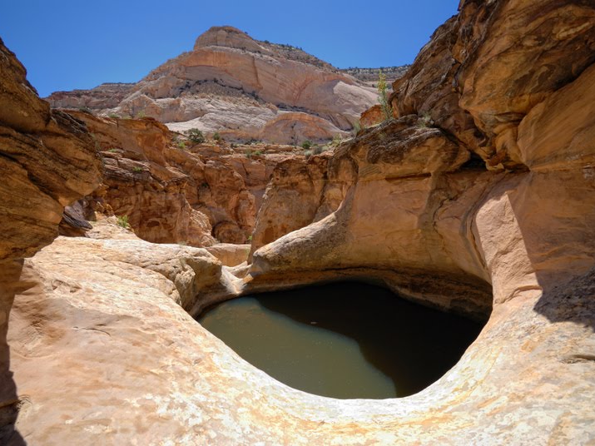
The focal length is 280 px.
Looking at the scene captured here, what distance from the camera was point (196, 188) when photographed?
2120 cm

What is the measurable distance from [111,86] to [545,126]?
7333 centimetres

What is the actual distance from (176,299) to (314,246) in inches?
164

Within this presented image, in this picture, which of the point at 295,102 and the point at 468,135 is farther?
the point at 295,102

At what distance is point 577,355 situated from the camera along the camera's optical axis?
229 centimetres

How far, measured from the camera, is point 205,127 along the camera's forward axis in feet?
116

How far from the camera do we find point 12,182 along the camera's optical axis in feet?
6.61

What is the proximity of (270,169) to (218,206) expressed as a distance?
19.0ft

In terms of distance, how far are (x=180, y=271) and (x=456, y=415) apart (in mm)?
5511

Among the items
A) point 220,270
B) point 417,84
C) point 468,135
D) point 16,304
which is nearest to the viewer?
point 16,304

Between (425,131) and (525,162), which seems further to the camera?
(425,131)

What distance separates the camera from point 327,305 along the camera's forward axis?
7.37 meters

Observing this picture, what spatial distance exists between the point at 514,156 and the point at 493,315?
2.69 m

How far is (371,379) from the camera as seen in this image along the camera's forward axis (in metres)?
4.35

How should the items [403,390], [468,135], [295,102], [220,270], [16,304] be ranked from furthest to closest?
1. [295,102]
2. [220,270]
3. [468,135]
4. [403,390]
5. [16,304]

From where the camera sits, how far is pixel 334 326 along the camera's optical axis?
6.21 m

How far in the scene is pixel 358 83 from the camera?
2191 inches

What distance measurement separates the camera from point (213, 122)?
3652 centimetres

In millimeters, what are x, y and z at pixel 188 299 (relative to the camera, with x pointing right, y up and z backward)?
(-2554, -1795, -6437)

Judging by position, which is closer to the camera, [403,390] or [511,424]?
[511,424]

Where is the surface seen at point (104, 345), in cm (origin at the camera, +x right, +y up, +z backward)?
(-190, -120, -269)

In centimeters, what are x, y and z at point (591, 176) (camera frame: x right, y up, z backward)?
(333, 52, -322)

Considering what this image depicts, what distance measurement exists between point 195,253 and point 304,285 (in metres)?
3.45
